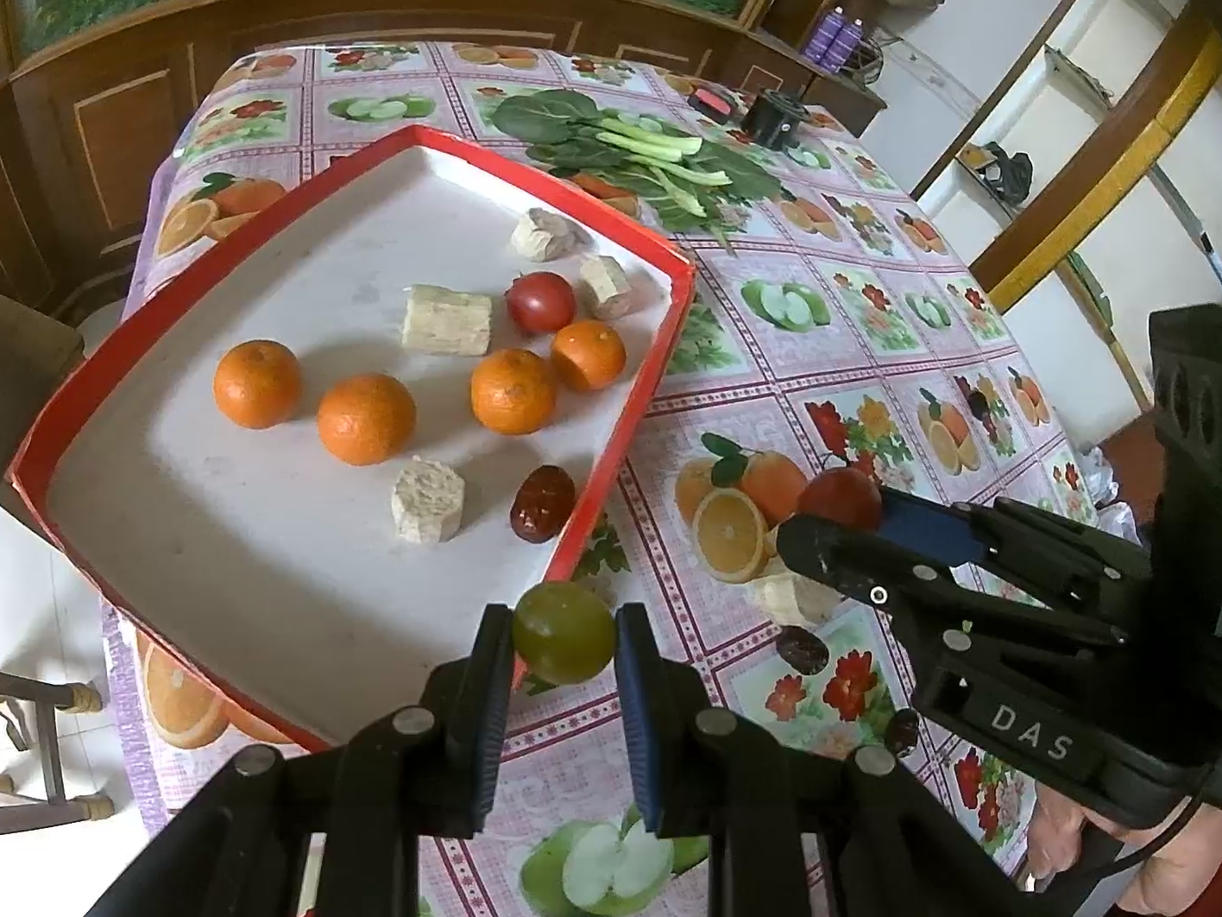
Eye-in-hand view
> Which would a tape measure from the camera show a smaller reading for, the dried date or the green grape at (564, 632)? Answer in JSON.
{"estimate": "the green grape"}
> After applying np.flipud to the image, which would appear lower, the dried date or the red tomato at (541, 302)? Answer in JSON.
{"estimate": "the red tomato"}
